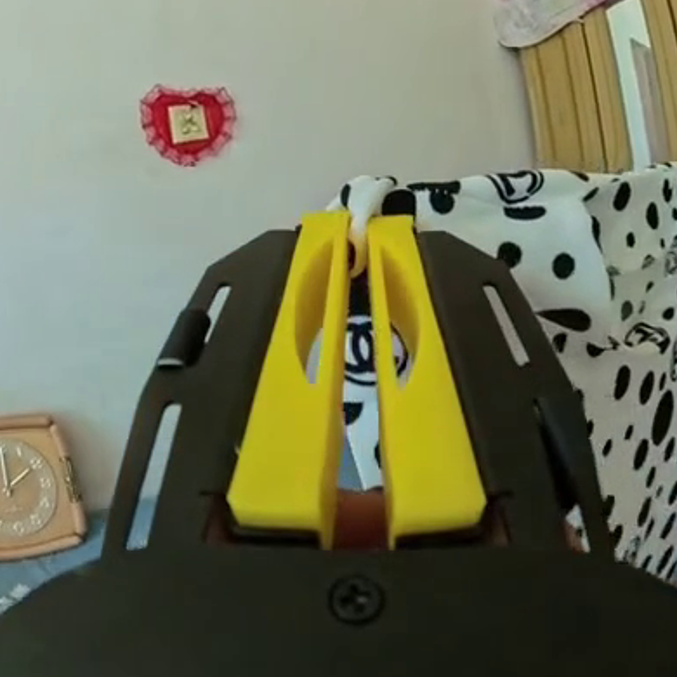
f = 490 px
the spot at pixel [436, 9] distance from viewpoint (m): 1.6
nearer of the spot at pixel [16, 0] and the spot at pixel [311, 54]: spot at pixel [16, 0]
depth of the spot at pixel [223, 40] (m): 1.3
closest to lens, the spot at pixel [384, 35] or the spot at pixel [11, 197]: spot at pixel [11, 197]
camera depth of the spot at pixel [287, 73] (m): 1.4
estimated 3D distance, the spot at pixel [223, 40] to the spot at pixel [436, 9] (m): 0.9
